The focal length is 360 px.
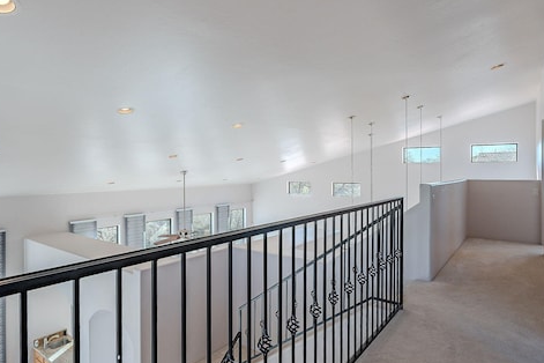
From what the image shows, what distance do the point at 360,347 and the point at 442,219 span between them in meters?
3.15

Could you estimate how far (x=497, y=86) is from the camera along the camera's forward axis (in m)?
6.15

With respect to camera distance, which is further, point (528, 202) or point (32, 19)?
point (528, 202)

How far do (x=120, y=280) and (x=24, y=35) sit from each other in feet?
6.38

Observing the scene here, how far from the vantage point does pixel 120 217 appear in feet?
26.6

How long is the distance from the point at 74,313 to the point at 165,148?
4.81 m

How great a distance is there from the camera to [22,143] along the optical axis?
3.86 meters

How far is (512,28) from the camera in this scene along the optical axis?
382 cm

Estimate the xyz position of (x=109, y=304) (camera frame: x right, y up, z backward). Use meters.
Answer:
(-2.15, -1.62, -4.65)

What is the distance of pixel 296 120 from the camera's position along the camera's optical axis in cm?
540

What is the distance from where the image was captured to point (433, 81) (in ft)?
16.0

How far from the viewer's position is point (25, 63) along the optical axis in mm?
2333

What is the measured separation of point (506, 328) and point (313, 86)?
2.80m

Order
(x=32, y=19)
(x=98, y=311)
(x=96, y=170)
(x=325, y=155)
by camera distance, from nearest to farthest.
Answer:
(x=32, y=19) → (x=98, y=311) → (x=96, y=170) → (x=325, y=155)

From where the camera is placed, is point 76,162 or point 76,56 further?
point 76,162

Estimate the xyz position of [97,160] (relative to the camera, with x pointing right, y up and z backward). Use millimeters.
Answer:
(-2655, 326, -5277)

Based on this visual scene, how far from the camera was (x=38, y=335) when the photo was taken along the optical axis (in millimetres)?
6825

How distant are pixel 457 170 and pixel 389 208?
23.7 ft

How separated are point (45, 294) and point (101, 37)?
654cm

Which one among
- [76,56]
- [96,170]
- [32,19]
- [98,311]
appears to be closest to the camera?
[32,19]

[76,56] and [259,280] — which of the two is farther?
[259,280]

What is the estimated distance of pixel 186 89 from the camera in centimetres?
338

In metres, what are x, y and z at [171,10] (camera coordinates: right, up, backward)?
(-0.62, 1.05, -2.16)
